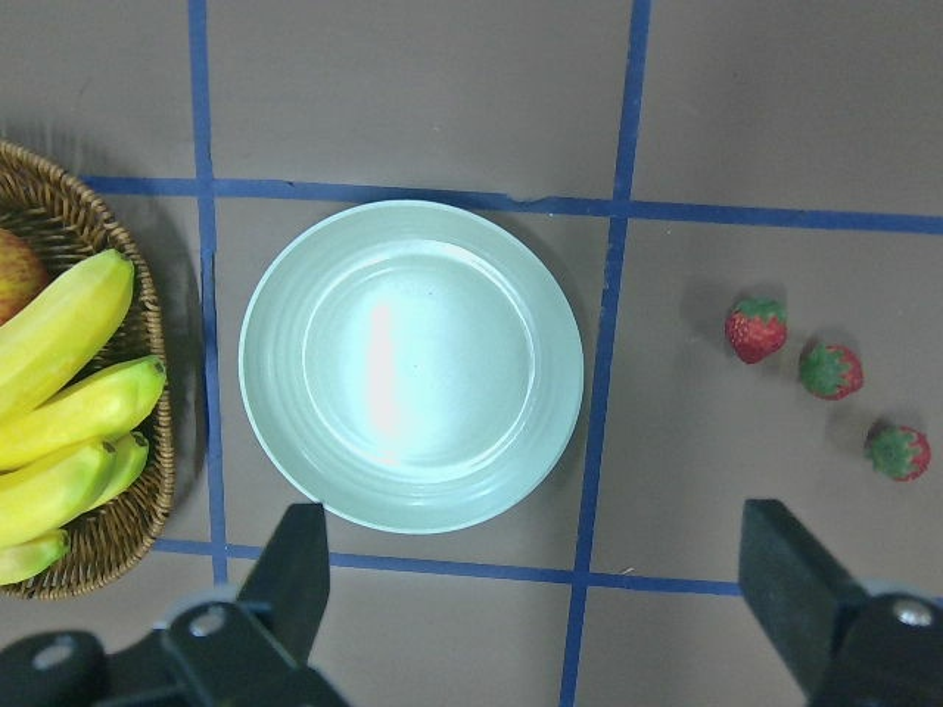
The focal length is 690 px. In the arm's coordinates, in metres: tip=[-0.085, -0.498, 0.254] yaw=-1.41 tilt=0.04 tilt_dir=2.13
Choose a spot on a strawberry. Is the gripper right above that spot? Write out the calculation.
Strawberry: pixel (755, 327)
Spot straight below the gripper: (528, 325)
Gap right in the image ≈ 0.123 m
Gap up in the image ≈ 0.001 m
Image right, in the arm's axes = (cos(yaw), sin(yaw)) = (cos(-1.41), sin(-1.41)) = (0.160, -0.987)
Image up, in the arm's axes = (-sin(yaw), cos(yaw)) = (0.987, 0.160)
Move = gap right × image right + gap up × image up = 0.123 × (0.160, -0.987) + 0.001 × (0.987, 0.160) = (0.021, -0.121) m
Target = tip + move = (-0.085, -0.498) + (0.021, -0.121) = (-0.064, -0.619) m
Length of the move = √(0.021² + (-0.121)²) = 0.123 m
Lined up (within 0.02 m)? 0.123 ≥ 0.02, so no
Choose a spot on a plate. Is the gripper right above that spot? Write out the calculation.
Plate: pixel (410, 352)
Spot straight below the gripper: (528, 325)
Gap right in the image ≈ -0.071 m
Gap up in the image ≈ -0.017 m
Image right, in the arm's axes = (cos(yaw), sin(yaw)) = (cos(-1.41), sin(-1.41)) = (0.160, -0.987)
Image up, in the arm's axes = (-sin(yaw), cos(yaw)) = (0.987, 0.160)
Move = gap right × image right + gap up × image up = -0.071 × (0.160, -0.987) + (-0.017) × (0.987, 0.160) = (-0.028, 0.067) m
Target = tip + move = (-0.085, -0.498) + (-0.028, 0.067) = (-0.113, -0.431) m
Length of the move = √((-0.028)² + 0.067²) = 0.073 m
Lined up (within 0.02 m)? 0.073 ≥ 0.02, so no
